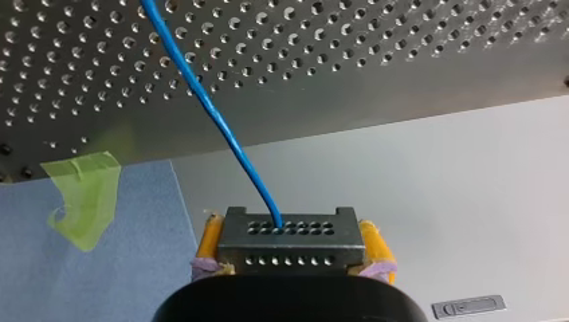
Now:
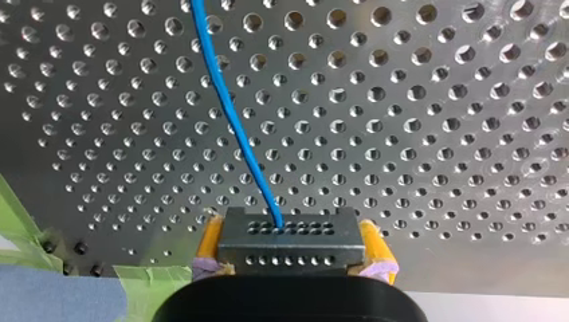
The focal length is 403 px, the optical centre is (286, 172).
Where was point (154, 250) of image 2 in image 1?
[74, 139]
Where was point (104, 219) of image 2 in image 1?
[18, 113]
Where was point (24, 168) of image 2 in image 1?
out of view
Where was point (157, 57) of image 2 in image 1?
out of view
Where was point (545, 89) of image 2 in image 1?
out of view
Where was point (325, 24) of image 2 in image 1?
out of view
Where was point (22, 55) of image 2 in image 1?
out of view
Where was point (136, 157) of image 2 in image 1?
[28, 37]
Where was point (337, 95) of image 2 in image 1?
out of view
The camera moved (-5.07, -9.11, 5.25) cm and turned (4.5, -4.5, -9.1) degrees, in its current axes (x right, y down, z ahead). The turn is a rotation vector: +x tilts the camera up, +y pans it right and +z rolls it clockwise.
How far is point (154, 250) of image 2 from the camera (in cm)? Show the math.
Same point in image 1: (74, 139)
Lens distortion: small
Without the rotation = (74, 139) rotated by (-4.5, 4.5, 9.1) degrees = (119, 142)
Shift in y = 142 - 250 = -108 px
Pixels from centre = 142 - 172 = -30 px
Depth = (focal length * move down - pixels from centre * move ahead) / shift = (403 * (-9.11) - (-30) * 5.25) / (-108) = (-3671.33 - (-157.5)) / (-108) = -3513.83 / (-108) = 32.5 cm
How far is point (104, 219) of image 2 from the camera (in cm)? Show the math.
Same point in image 1: (18, 113)
Lens distortion: small
Without the rotation = (18, 113) rotated by (-4.5, 4.5, 9.1) degrees = (73, 110)
Shift in y = 110 - 219 = -109 px
Pixels from centre = 110 - 172 = -62 px
Depth = (focal length * move down - pixels from centre * move ahead) / shift = (403 * (-9.11) - (-62) * 5.25) / (-109) = (-3671.33 - (-325.5)) / (-109) = -3345.83 / (-109) = 30.7 cm
